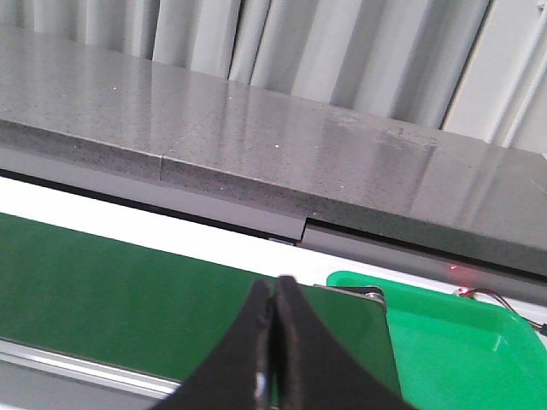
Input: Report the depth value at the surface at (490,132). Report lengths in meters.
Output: The camera is 1.128 m from the surface at (490,132).
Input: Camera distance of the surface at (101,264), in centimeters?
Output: Close to 40.6 cm.
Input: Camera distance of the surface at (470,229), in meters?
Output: That's 0.599 m.
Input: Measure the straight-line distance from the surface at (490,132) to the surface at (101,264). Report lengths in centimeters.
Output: It comes to 106.3 cm.
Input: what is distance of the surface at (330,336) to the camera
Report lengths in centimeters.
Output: Depth: 8.2 cm.
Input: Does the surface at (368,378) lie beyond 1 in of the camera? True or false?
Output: True.
